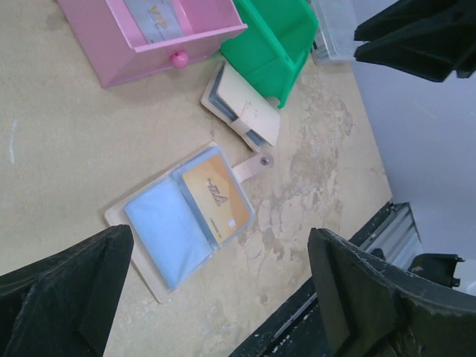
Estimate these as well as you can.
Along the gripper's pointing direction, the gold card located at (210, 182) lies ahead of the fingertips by 15.0 cm.
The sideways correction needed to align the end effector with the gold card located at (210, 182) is 1.9 cm left.
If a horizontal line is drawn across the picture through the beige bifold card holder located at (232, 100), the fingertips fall below it.
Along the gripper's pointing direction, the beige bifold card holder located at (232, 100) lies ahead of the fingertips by 23.6 cm.
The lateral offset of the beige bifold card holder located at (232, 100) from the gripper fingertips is 0.4 cm right.
